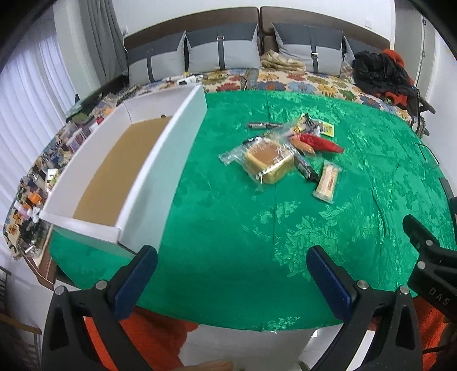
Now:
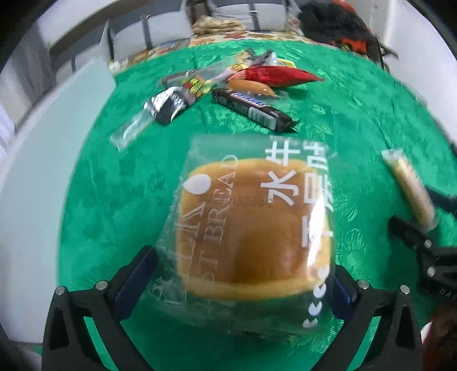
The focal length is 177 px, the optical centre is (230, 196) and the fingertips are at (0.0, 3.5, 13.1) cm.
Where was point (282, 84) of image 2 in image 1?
[319, 149]
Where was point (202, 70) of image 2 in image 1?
[275, 125]
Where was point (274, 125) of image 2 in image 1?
[307, 176]
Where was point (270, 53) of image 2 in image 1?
[317, 125]
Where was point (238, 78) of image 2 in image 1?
[296, 139]
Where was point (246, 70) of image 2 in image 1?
[301, 134]
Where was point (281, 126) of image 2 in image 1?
[311, 178]
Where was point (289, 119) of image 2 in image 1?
[316, 175]
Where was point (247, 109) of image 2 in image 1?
[297, 163]
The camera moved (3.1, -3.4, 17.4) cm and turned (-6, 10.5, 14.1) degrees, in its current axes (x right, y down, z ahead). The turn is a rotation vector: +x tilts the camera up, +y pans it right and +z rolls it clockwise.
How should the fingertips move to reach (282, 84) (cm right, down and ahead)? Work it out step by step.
Match in image 1: (319, 149)
Lens distortion: too large to triangulate
Estimated depth ≈ 19.0 cm
Right of the camera ≈ 6.7 cm
Down from the camera ≈ -14.7 cm
Offset = (right, down, depth) − fingertips = (6.7, -14.7, 19.0) − (0.0, 3.5, 13.1) = (6.7, -18.2, 5.9) cm
Between the fingers? no
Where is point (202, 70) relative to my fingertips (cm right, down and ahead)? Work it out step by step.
Match in image 1: (275, 125)
Lens distortion: too large to triangulate
Estimated depth ≈ 19.9 cm
Right of the camera ≈ -4.0 cm
Down from the camera ≈ -17.8 cm
Offset = (right, down, depth) − fingertips = (-4.0, -17.8, 19.9) − (0.0, 3.5, 13.1) = (-4.0, -21.3, 6.8) cm
Between the fingers? no
